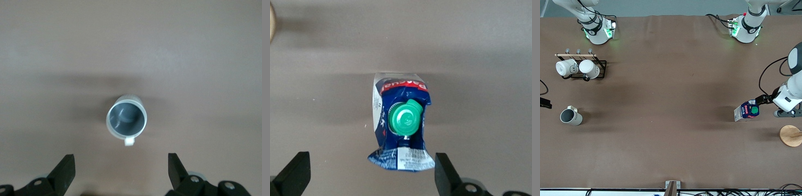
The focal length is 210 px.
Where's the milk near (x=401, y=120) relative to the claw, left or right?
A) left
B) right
B

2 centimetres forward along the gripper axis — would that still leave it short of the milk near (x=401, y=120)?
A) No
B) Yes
B

